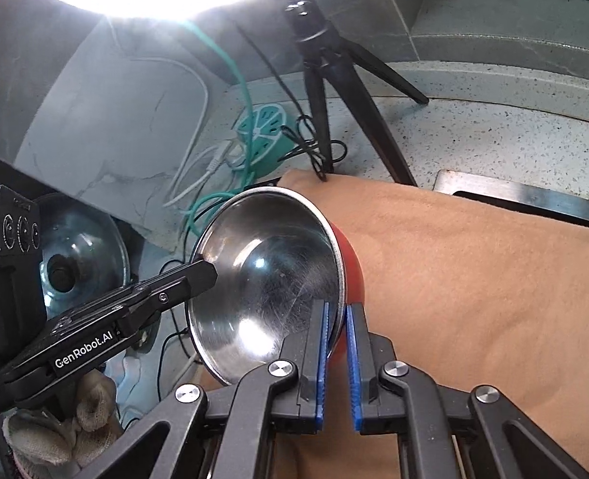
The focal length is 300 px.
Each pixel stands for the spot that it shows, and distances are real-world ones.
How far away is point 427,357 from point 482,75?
0.265m

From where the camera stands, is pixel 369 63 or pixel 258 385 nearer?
pixel 258 385

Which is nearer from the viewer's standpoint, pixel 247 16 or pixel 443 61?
pixel 443 61

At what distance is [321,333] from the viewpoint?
98mm

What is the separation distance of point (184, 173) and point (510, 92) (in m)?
0.482

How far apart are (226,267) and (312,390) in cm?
12.7

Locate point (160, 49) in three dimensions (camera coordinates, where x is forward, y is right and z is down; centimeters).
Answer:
(37.6, -23.0, -30.2)

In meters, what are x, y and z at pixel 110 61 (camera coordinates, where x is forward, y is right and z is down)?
(0.326, -0.290, -0.261)

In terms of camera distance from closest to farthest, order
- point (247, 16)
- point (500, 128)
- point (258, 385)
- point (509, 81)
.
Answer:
point (258, 385) < point (509, 81) < point (500, 128) < point (247, 16)

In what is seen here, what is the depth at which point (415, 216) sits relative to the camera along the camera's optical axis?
22.7 cm

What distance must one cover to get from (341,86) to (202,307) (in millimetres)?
177

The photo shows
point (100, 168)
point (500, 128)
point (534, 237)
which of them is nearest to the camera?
point (534, 237)

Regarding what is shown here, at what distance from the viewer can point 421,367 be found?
7.32 inches

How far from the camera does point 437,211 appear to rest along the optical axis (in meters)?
0.216

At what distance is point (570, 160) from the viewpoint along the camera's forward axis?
0.178m

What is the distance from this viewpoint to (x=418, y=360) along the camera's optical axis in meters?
0.189

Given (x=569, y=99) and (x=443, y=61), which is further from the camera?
(x=443, y=61)

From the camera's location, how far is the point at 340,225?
10.56 inches

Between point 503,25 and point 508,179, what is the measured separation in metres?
0.155

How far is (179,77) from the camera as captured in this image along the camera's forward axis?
42.0 centimetres

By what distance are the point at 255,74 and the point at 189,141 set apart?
0.156 m

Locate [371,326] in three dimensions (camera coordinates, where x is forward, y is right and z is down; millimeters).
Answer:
(221, 59, 68)

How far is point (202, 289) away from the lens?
0.566 feet
